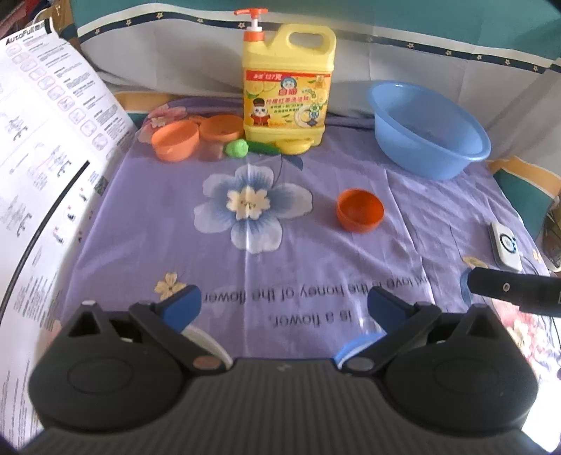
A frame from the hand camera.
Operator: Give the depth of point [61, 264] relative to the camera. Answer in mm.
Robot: 294 millimeters
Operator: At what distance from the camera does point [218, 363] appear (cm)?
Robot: 6.0 centimeters
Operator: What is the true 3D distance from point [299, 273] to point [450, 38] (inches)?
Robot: 22.6 inches
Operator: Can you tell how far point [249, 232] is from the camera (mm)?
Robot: 341 millimeters
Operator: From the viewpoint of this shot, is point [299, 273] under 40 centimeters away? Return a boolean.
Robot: true
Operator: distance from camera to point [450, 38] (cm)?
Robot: 36.0 centimeters
